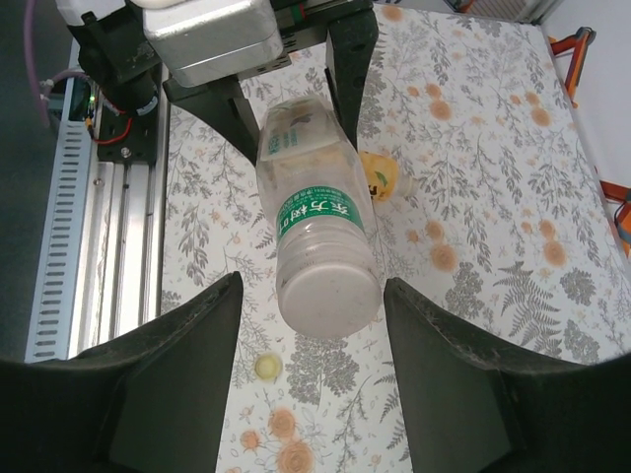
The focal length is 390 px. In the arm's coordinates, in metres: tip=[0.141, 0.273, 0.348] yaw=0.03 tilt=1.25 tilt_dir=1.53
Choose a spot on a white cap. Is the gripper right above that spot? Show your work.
White cap: at (331, 298)
Where the gripper would land: (312, 284)
Offset right in the picture ≈ 0.006 m
Offset up in the picture ≈ -0.006 m
Picture right, in the arm's axes = (cos(yaw), sin(yaw)) = (cos(0.03), sin(0.03)) = (1.000, 0.030)
Picture up, in the arm's axes = (-sin(yaw), cos(yaw)) = (-0.030, 1.000)
Move = offset right · picture right + offset up · picture up = 0.006 · (1.000, 0.030) + (-0.006) · (-0.030, 1.000) = (0.006, -0.006) m
New position = tip + move = (0.141, 0.273) + (0.006, -0.006) = (0.147, 0.267) m
Distance to move = √(0.006² + (-0.006)²) = 0.008 m
Lined up (within 0.02 m)? 0.008 < 0.02, so yes
